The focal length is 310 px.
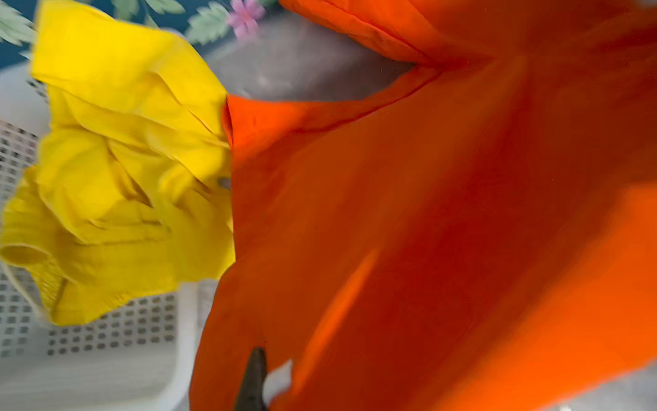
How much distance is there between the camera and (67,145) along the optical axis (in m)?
0.313

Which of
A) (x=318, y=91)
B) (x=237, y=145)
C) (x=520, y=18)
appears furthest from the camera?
(x=318, y=91)

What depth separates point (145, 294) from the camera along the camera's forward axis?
296 mm

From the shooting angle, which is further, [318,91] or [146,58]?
[318,91]

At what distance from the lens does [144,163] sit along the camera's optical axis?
287 mm

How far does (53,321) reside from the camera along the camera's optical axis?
289 millimetres

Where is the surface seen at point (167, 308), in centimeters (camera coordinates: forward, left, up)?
(32.3, 18.0, -10.7)

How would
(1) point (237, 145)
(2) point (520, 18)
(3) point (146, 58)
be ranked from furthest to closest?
(2) point (520, 18) → (3) point (146, 58) → (1) point (237, 145)

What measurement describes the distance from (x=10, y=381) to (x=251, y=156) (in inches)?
12.73

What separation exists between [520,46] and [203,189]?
302 millimetres

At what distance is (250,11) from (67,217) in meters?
0.365

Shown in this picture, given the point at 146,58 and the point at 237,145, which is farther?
the point at 146,58

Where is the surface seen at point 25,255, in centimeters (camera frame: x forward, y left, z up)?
(25.8, 29.9, -4.7)

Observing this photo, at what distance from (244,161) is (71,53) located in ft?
0.749

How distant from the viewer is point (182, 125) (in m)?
0.259

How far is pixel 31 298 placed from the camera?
0.288 meters

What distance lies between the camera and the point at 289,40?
0.430 meters

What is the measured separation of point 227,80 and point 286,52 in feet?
0.304

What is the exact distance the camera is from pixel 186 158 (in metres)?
0.241

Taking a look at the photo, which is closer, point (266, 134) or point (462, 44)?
point (266, 134)

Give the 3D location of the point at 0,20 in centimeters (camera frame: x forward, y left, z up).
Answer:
(27.2, 36.2, 19.2)

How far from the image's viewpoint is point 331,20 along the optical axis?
358 millimetres
